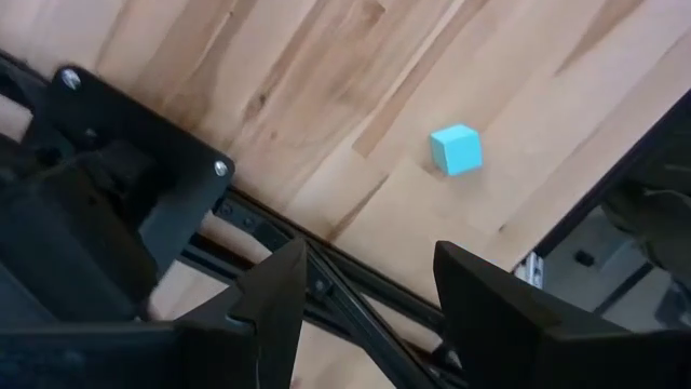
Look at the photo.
Q1. What's the distance to the surface at (245, 191) from the camera position? Reply in plain English.
A1. It's roughly 29.5 centimeters from the lens.

Q2. Checking: how far is the surface at (17, 293) from the surface at (245, 191)? Reply in plain English.
A2. It comes to 18.5 centimeters.

Q3. Depth estimate for the surface at (328, 80), please. Reply in plain English.
A3. Its depth is about 27.0 centimeters.

Q4. Next: the surface at (197, 161) or the surface at (32, 172), which is closer to the camera? Reply in plain English.
A4. The surface at (32, 172), it seems.

Q5. What's the straight distance from the surface at (366, 183) over to the surface at (506, 55)? Reply in plain English.
A5. approx 15.7 centimeters

Q6. Compute the depth of the surface at (17, 293) in camera coordinates. Reply in plain English.
A6. The camera is 11.5 centimeters from the surface at (17, 293).

Q7. Would the surface at (506, 55) be more than 71 centimeters from the camera in this shot? Reply YES or NO.
A7. NO

Q8. How far back from the lens is the surface at (366, 183)? Reply in plain English.
A8. 31.0 centimeters from the camera.

